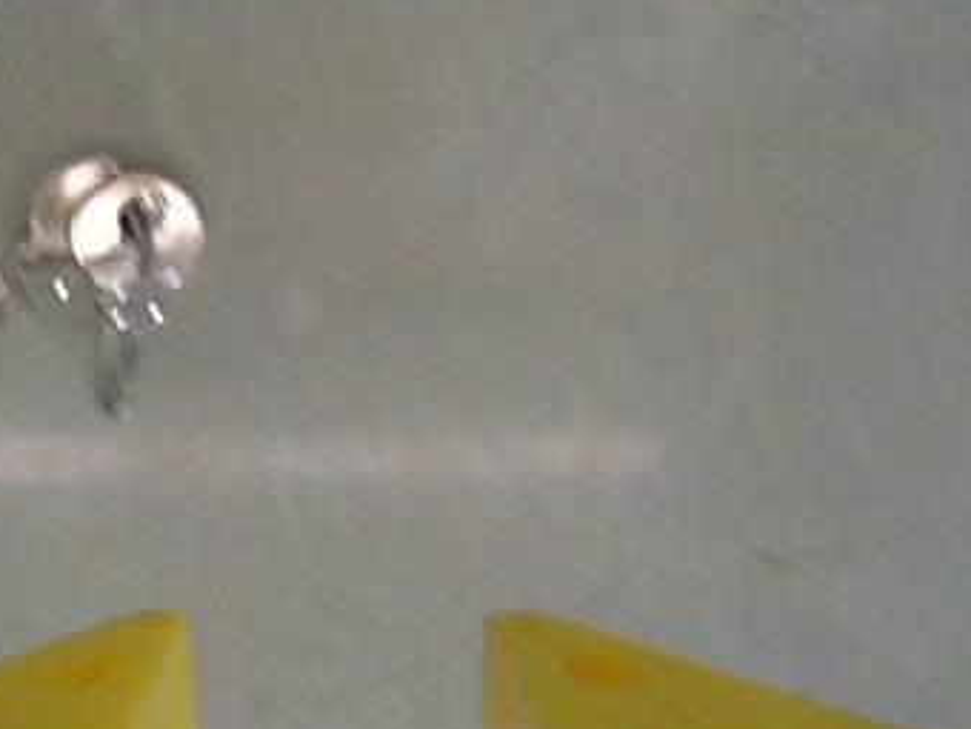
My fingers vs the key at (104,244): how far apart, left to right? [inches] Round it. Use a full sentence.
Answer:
Lining my fingers up with the key at (104,244) takes a sideways move of 1 inch left.
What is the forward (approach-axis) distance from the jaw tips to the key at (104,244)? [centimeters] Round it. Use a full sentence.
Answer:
Along the gripper's pointing direction, the key at (104,244) lies ahead of the fingertips by 4 centimeters.
